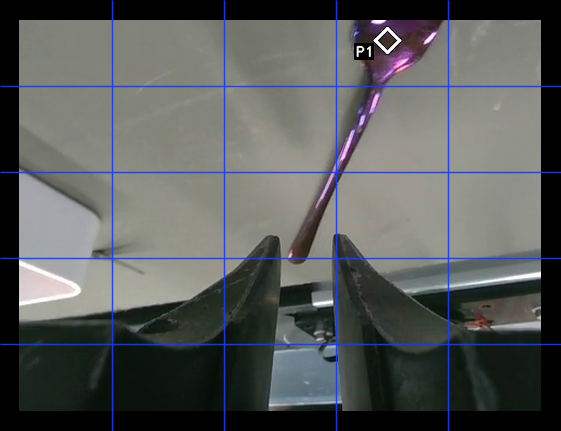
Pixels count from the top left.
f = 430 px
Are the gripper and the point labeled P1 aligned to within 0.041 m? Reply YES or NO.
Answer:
NO
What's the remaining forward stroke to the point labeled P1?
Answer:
0.031 m
